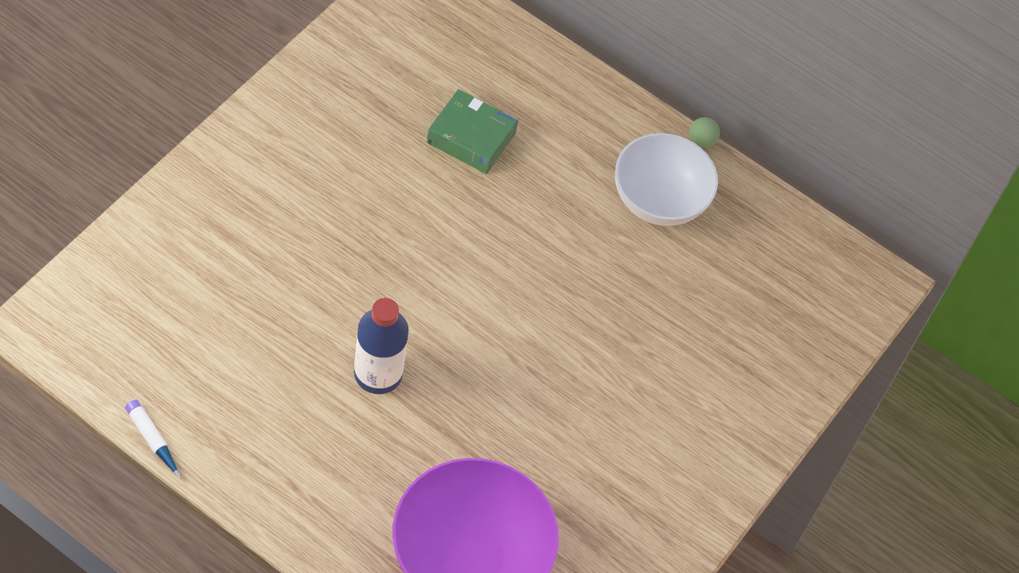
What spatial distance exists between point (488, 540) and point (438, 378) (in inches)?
8.54

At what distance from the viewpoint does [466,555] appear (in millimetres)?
2236

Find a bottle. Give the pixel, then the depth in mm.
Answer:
(380, 348), 2243 mm

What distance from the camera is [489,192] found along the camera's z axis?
249.8 centimetres

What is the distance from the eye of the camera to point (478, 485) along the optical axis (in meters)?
2.257

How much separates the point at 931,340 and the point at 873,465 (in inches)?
10.83

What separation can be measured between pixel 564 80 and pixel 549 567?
72.1 cm

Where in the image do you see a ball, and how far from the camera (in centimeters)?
(704, 132), 254.0 centimeters

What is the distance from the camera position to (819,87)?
2.470 m

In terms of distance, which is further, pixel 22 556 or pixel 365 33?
pixel 365 33

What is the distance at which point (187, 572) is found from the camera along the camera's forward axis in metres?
3.197

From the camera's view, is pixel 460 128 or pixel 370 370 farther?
pixel 460 128

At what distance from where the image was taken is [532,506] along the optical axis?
7.351ft

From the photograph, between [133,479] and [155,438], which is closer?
[155,438]

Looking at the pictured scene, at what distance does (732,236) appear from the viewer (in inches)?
98.63

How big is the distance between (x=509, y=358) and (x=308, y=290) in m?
0.258

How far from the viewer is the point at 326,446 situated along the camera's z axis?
7.515 feet

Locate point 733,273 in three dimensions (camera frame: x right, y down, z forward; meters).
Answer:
(0.281, -0.016, 2.477)

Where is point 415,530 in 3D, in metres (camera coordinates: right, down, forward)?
(-0.106, 0.275, 2.229)
